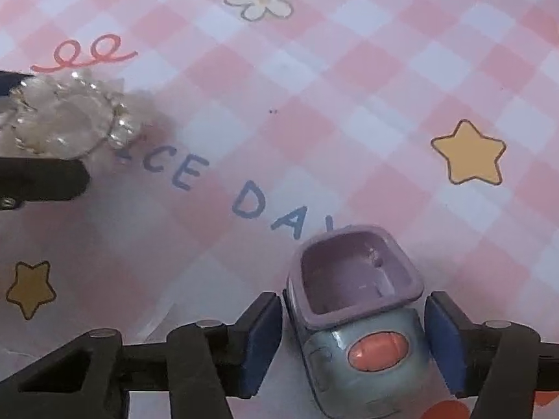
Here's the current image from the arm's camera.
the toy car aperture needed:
3 cm.
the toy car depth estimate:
14 cm.
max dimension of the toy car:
6 cm.
